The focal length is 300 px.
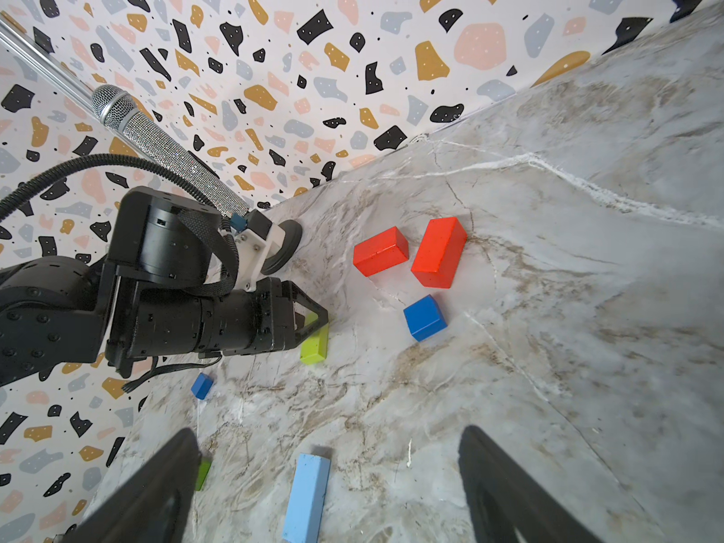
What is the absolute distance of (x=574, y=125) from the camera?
0.321 meters

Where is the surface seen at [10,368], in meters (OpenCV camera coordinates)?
(-0.226, 0.058, 0.171)

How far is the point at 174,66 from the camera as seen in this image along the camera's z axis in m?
0.518

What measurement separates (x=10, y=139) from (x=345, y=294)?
0.730 m

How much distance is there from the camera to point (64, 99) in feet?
1.915

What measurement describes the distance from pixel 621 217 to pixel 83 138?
3.010 feet

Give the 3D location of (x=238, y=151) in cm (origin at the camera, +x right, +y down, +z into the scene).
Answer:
(-28.0, -25.2, 65.2)

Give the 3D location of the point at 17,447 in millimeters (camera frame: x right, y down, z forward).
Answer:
(-638, 305, 497)

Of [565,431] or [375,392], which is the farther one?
[375,392]

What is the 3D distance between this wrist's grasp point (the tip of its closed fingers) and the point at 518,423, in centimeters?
17.2

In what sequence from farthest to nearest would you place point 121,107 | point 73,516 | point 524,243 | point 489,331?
point 73,516 > point 121,107 > point 524,243 > point 489,331

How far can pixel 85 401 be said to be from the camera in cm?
57.7

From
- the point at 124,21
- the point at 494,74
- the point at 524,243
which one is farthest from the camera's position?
the point at 124,21

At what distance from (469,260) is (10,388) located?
31.75 inches

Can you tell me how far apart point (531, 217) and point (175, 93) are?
25.69 inches

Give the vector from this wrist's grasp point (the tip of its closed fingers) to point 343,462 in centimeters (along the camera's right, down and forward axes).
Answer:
(-0.7, 10.9, 17.8)

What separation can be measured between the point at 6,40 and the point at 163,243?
723mm

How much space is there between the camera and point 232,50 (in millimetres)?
473

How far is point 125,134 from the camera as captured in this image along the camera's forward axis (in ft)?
1.221

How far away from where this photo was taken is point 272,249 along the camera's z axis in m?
0.342

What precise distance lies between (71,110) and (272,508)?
2.721 ft

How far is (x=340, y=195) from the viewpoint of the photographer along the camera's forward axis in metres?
0.542

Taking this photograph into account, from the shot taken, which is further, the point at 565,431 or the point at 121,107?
the point at 121,107

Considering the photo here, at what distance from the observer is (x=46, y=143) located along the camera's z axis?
1.840 ft

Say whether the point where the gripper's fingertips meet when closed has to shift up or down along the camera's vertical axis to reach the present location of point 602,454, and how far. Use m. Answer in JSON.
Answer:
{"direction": "down", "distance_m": 0.046}

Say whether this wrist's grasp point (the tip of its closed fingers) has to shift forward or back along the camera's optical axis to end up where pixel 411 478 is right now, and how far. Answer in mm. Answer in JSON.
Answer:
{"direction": "forward", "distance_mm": 141}

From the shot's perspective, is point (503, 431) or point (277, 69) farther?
point (277, 69)
